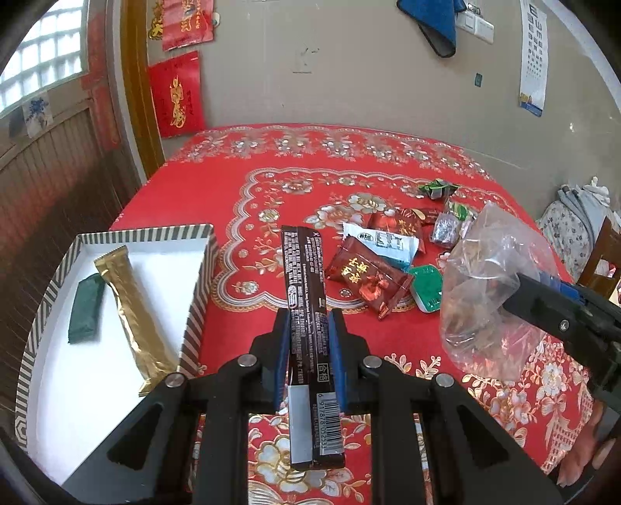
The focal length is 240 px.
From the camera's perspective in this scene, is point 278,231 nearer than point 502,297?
No

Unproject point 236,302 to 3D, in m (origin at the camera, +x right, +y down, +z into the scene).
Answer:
(-0.066, 0.043, 0.214)

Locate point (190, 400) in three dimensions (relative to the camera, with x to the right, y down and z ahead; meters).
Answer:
(-0.038, 0.047, 0.061)

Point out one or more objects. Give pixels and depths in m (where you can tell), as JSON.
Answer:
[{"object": "dark green packet", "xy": [84, 307]}, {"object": "gold bar", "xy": [134, 311], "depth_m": 0.164}, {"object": "long dark brown snack bar", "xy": [305, 280], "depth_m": 0.134}, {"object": "chair", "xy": [598, 264]}, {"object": "striped box", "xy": [194, 311], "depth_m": 0.171}]

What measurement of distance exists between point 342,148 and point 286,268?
16.95 inches

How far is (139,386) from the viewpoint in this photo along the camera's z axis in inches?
5.69

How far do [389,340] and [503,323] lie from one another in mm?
132

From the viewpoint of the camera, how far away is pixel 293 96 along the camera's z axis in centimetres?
55.3

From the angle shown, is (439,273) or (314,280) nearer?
(314,280)

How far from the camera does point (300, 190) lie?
349mm

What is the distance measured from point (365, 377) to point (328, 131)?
607 mm

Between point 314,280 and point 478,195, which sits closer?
point 314,280

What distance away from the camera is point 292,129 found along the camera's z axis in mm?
564

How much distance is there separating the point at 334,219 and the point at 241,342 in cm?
19.2

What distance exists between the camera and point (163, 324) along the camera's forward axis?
189 mm

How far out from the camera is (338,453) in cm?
8.1

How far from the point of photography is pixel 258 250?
0.855 ft

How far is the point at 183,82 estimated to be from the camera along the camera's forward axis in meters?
0.474
